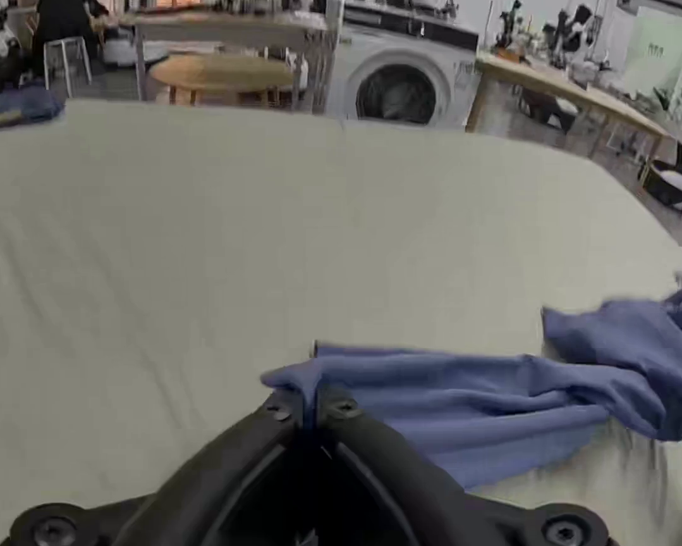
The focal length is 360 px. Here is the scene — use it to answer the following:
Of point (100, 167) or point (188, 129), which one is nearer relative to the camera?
point (100, 167)

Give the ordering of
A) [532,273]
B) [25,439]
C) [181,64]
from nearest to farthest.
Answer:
[25,439]
[532,273]
[181,64]

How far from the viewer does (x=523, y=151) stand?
3.223 ft

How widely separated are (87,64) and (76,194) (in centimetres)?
304.2

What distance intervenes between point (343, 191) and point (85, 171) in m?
0.463

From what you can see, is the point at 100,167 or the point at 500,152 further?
the point at 500,152

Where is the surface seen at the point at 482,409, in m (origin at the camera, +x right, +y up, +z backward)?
(0.143, -0.138, -0.333)

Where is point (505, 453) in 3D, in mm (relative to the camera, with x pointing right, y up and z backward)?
(135, -149, -256)

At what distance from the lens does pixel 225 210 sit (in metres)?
0.514

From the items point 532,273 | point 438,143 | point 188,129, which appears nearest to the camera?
point 532,273

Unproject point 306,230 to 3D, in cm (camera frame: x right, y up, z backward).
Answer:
(-5.0, 6.2, -52.2)

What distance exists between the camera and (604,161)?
129.59 inches

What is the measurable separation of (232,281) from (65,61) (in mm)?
3189

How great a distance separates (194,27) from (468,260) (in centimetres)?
134.9

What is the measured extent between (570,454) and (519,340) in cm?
17.9

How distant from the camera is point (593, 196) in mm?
855

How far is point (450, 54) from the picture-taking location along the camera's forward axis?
1230 millimetres

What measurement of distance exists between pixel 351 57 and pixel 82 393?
4.473ft

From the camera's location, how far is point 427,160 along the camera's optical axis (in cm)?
78.4

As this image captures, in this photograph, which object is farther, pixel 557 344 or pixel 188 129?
pixel 188 129

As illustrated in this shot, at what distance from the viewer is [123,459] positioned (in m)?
0.250

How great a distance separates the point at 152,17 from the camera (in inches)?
41.44

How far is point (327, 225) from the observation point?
0.539 m
